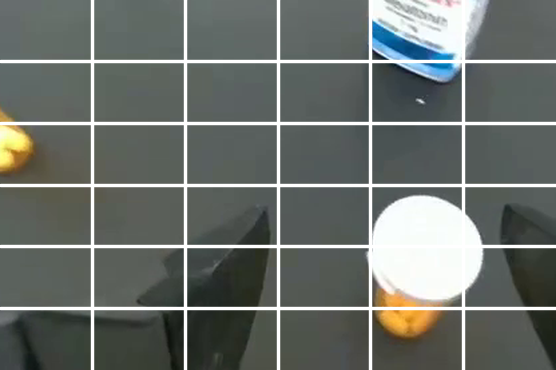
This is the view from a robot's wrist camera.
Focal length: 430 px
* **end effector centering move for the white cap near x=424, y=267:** right by 0.009 meters; down by 0.009 meters
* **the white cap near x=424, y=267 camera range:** 0.105 meters
